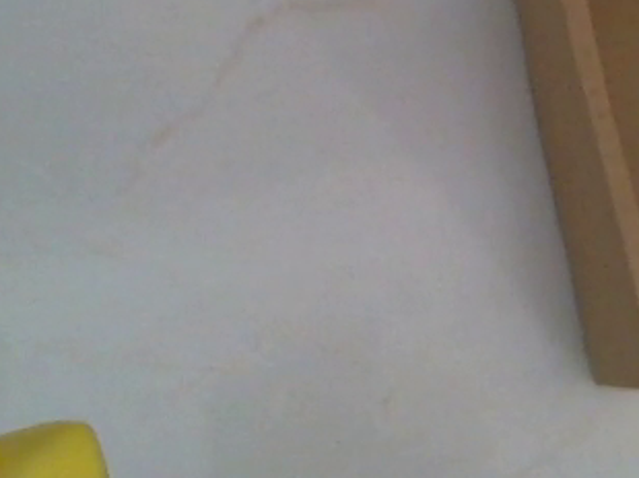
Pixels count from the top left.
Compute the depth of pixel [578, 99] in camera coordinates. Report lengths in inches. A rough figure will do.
9 in
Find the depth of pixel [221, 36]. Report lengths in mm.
267 mm
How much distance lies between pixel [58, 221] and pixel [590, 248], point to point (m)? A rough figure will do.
0.16 m
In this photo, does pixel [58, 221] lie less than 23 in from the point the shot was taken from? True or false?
True
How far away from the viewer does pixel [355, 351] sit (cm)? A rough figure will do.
25 cm
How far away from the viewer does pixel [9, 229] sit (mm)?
260 mm
